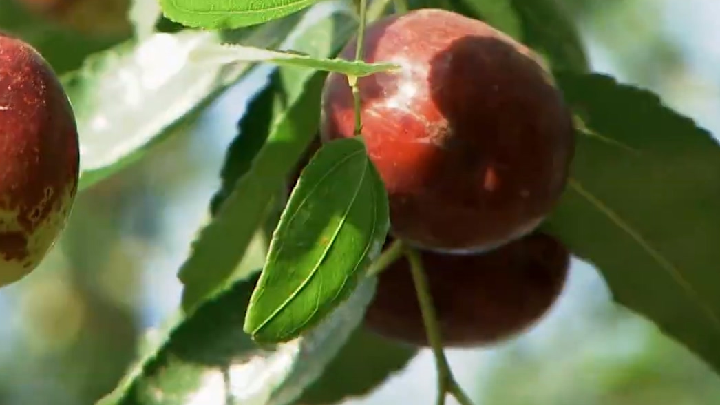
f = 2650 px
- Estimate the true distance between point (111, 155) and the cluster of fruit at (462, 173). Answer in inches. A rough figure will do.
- roughly 2in
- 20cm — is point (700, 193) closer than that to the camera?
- no
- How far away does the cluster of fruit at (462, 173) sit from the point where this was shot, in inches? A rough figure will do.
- roughly 12in
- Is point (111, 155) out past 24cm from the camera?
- yes
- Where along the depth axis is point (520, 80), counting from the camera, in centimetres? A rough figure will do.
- roughly 31cm
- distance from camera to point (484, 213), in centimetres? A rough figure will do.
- roughly 31cm
